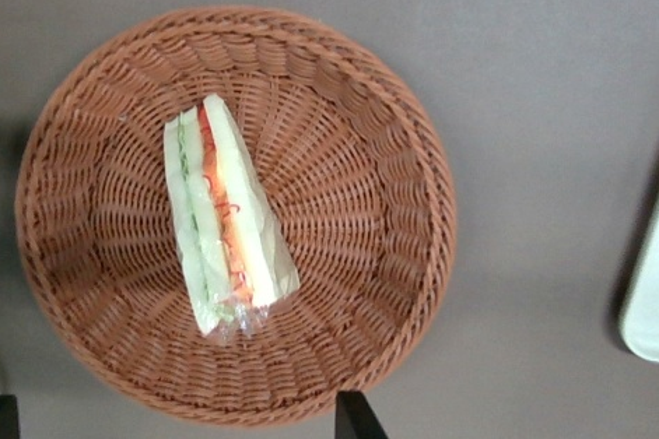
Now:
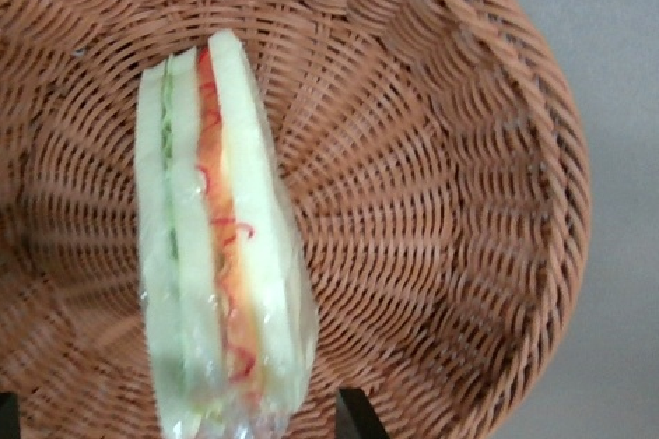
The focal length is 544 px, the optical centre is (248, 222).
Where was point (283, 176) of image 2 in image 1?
[261, 181]
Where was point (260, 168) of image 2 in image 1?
[241, 171]
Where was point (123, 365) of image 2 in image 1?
[169, 330]
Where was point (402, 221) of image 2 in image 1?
[344, 202]
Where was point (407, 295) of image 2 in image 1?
[357, 254]
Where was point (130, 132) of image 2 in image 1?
[160, 163]
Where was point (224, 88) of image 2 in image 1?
[215, 129]
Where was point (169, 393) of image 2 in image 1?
[201, 302]
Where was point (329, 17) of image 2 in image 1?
[277, 77]
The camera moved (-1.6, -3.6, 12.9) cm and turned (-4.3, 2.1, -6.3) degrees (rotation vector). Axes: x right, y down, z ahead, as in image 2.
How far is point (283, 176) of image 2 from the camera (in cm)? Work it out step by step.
Same point in image 1: (261, 181)
Lens distortion: small
Corrected for the turn = (261, 181) rotated by (4.3, -2.1, 6.3) degrees = (248, 140)
Parallax in y = 140 - 176 = -36 px
Pixels from centre = 140 - 222 = -82 px
Depth = (focal length · move down - pixels from centre · move ahead) / parallax = (544 · (-3.6) - (-82) · 12.9) / (-36) = (-1958.4 - (-1057.8)) / (-36) = -900.6 / (-36) = 25.0 cm
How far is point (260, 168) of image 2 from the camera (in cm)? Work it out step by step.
Same point in image 1: (241, 171)
Lens distortion: small
Corrected for the turn = (241, 171) rotated by (4.3, -2.1, 6.3) degrees = (229, 128)
Parallax in y = 128 - 168 = -40 px
Pixels from centre = 128 - 222 = -94 px
Depth = (focal length · move down - pixels from centre · move ahead) / parallax = (544 · (-3.6) - (-94) · 12.9) / (-40) = (-1958.4 - (-1212.6)) / (-40) = -745.8 / (-40) = 18.6 cm
